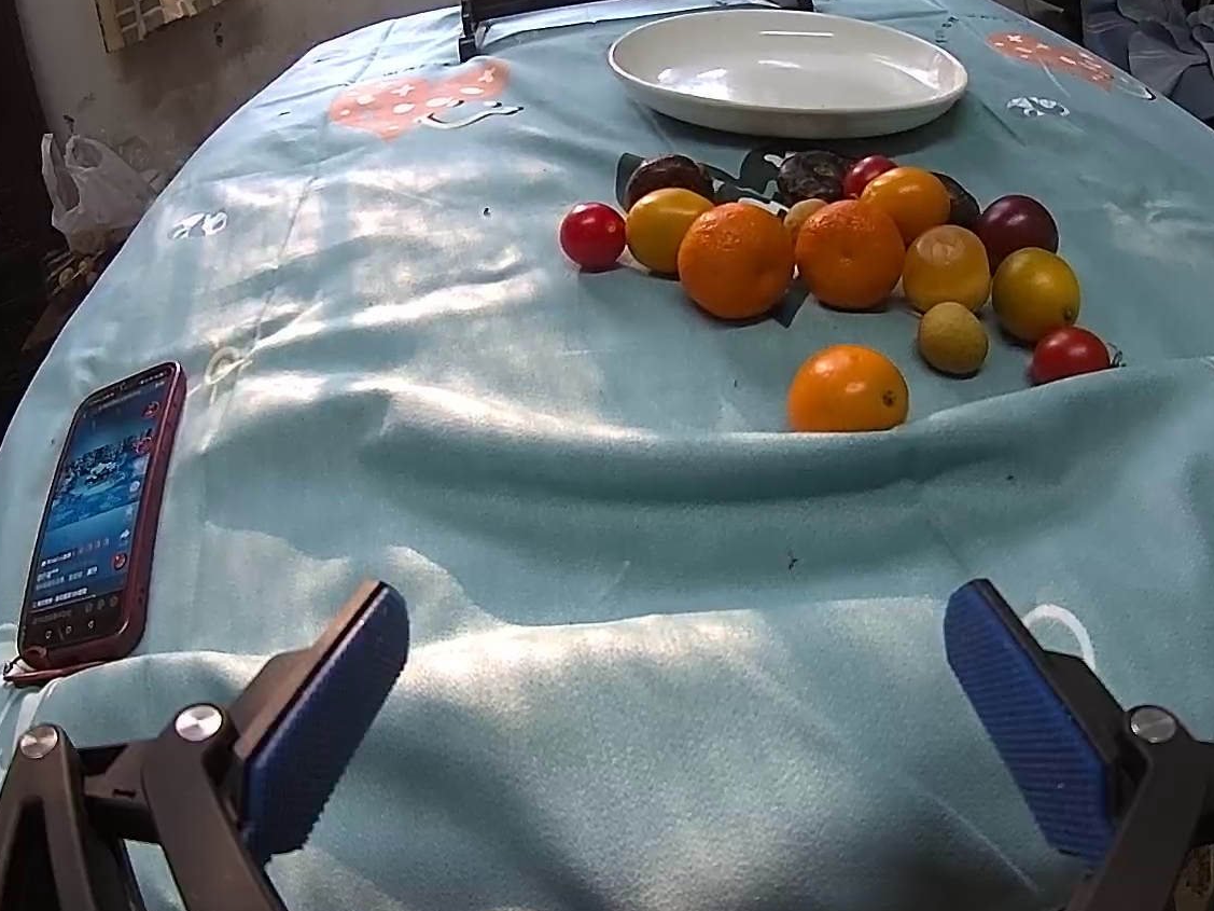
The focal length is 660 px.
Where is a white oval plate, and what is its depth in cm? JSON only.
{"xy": [779, 73], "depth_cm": 45.8}
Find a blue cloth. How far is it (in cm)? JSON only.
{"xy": [677, 764], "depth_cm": 13.1}
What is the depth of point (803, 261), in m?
0.261
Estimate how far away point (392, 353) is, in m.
0.264
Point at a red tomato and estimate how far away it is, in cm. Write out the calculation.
Pixel: (594, 234)
Edge pixels: (592, 203), (592, 271)
Apparent size = 271 - 203 = 68 px
Actual size: about 3.1 cm
Depth = focal length * actual size / apparent size = 660 * 3.1 / 68 = 30.1 cm
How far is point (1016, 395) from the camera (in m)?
0.194
